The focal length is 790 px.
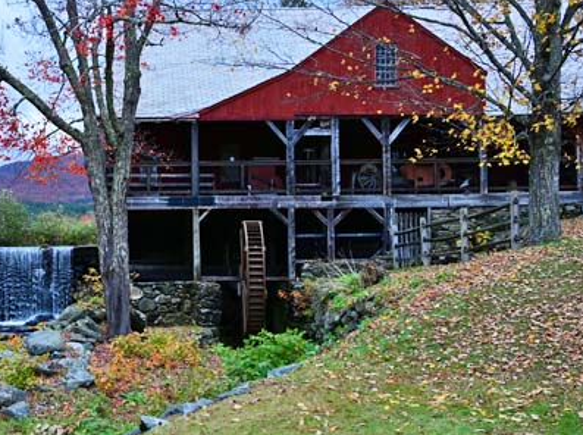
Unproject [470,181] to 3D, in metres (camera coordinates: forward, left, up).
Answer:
(24.85, -5.56, 1.11)

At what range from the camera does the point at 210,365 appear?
40.4 feet

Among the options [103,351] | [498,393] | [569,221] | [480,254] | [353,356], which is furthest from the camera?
[569,221]

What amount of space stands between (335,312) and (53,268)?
11.3 meters

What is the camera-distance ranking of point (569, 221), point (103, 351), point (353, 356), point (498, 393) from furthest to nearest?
point (569, 221), point (103, 351), point (353, 356), point (498, 393)

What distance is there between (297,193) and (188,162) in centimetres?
344

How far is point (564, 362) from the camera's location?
8671 mm

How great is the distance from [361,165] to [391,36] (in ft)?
13.7

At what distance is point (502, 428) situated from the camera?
6.94 meters

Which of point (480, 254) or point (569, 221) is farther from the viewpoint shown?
point (569, 221)

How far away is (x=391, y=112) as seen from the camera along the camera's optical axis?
22211mm

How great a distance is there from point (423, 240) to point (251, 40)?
12.5m

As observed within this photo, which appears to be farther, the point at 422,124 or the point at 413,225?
the point at 422,124

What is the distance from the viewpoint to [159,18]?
13.1m

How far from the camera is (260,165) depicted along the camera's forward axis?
2369cm

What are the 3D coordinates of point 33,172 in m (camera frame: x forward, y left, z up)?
(13.56, 4.46, 0.77)

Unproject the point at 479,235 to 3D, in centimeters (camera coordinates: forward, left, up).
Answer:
(1865, -439, -44)

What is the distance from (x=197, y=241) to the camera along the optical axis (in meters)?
21.8

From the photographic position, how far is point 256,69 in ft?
81.8

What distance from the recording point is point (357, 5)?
2492 centimetres

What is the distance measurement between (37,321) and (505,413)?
1726cm

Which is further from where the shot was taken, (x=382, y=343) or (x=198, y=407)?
(x=382, y=343)

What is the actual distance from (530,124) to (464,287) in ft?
14.7
